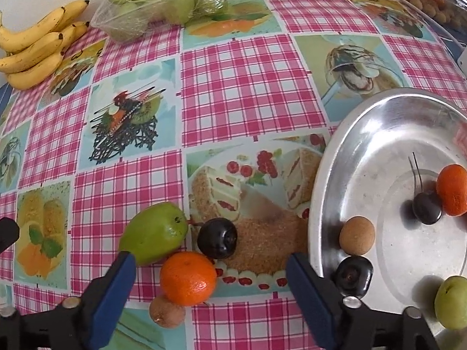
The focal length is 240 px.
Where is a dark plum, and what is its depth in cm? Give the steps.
Pixel: (217, 238)
Edge pixels: (217, 217), (217, 259)
Size in pixels = 259 - 217 = 42 px
Actual size ≈ 2.9 cm
Depth = focal length * actual size / size in pixels = 240 * 2.9 / 42 = 16.6 cm
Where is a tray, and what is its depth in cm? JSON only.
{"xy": [337, 174], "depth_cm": 14.1}
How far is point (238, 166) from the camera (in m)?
0.18
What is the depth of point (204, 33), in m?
0.24
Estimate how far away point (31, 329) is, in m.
0.05
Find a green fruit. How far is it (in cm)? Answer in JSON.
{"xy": [154, 231], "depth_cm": 15.2}
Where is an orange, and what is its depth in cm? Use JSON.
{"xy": [188, 277], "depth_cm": 13.9}
